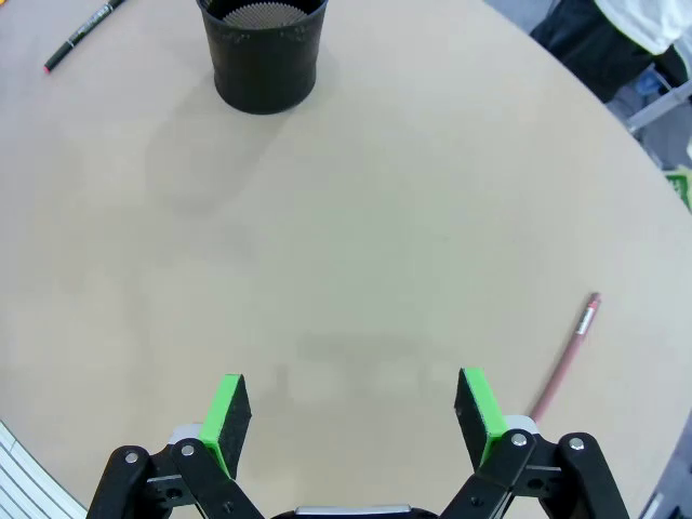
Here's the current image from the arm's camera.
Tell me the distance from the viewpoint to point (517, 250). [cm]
Estimated at 29.7 centimetres.
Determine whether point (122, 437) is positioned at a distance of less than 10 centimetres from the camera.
nope
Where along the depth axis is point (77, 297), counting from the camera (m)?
The depth is 0.238 metres.
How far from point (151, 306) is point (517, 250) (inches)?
~11.0 inches
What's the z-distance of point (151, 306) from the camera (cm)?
Somewhere near 24.8 centimetres.
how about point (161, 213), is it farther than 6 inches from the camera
yep
